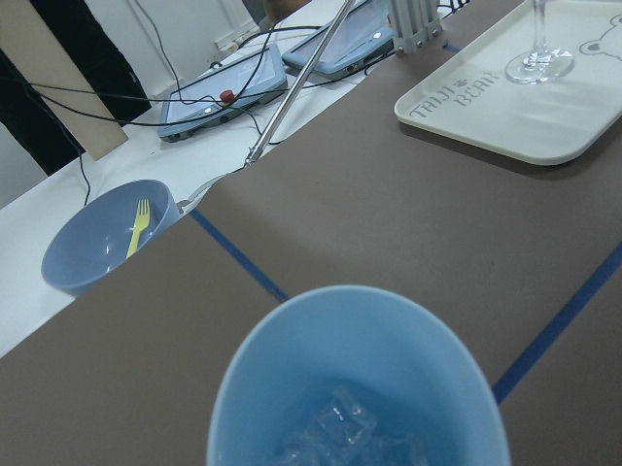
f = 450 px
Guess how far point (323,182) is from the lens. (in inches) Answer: 19.8
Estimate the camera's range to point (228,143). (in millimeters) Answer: 859
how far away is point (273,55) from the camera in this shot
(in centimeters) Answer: 99.9
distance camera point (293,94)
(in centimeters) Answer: 81.9
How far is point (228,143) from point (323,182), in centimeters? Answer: 41.1
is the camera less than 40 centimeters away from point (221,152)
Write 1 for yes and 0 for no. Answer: 0
